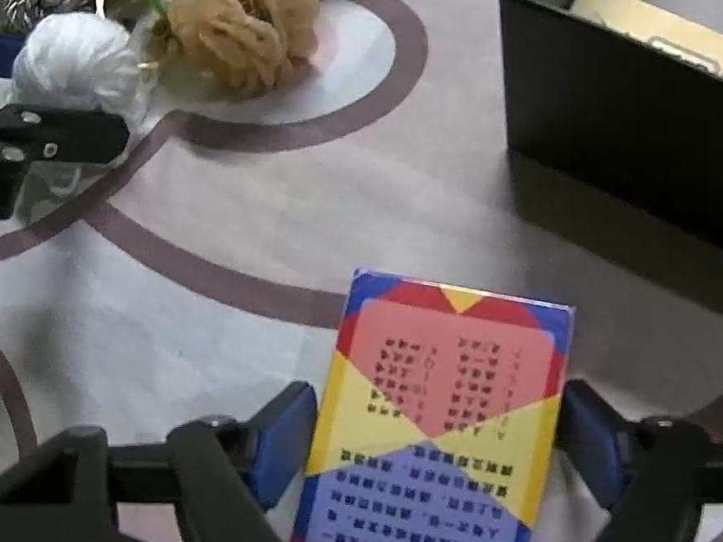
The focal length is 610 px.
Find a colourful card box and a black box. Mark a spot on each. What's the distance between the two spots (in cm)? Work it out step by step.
Colourful card box: pixel (418, 387), depth ≈ 13.0 cm
Black box: pixel (600, 106), depth ≈ 14.5 cm
Difference in the image plane ≈ 7.9 cm
Depth difference = 14.5 − 13.0 = 1.5 cm
Straight-line distance = √(difference in the image plane² + depth difference²) = √(7.9² + 1.5²) = 8.0 cm
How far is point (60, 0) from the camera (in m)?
0.224
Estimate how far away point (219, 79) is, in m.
0.210
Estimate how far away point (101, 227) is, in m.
0.203
